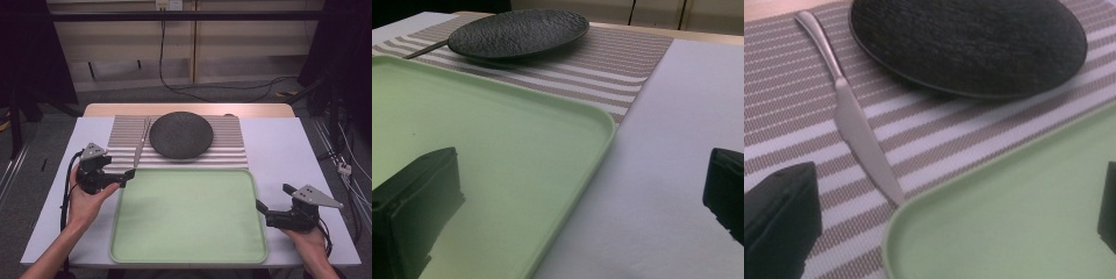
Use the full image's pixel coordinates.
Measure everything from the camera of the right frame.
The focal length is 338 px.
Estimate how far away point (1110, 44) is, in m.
0.33
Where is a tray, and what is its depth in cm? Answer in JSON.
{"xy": [1081, 226], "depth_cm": 19.9}
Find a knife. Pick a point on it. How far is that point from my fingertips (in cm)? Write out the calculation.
Where the fingertips would meet: pixel (955, 179), depth ≈ 11.4 cm
Knife: pixel (854, 118), depth ≈ 23.7 cm
Forward = object depth − fingertip depth = 23.7 − 11.4 = 12.3 cm
Right of the fingertips ≈ -6.0 cm
Down from the fingertips ≈ -3.4 cm
Distance = √(forward² + right² + down²) = √(12.3² + (-6.0)² + (-3.4)²) = 14.1 cm
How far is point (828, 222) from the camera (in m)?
0.19
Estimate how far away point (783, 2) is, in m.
0.37
